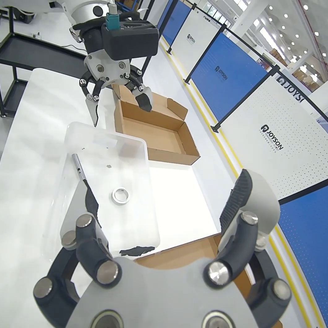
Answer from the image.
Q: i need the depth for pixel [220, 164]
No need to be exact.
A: 7 feet
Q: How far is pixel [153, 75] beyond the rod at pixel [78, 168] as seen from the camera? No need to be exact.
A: 6 feet
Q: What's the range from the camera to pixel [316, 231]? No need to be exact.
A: 4 feet
